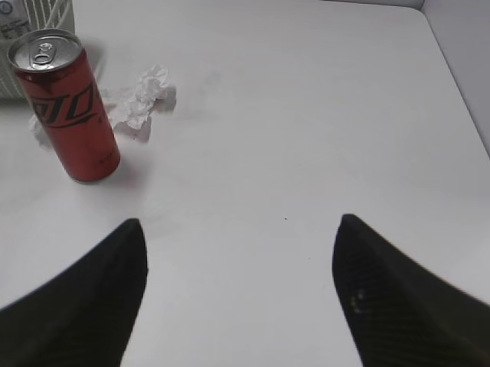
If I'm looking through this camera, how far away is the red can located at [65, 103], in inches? 12
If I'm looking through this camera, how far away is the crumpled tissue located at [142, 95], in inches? 18
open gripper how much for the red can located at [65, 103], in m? 0.05
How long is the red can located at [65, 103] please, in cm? 14
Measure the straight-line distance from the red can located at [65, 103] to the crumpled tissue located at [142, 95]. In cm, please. 15
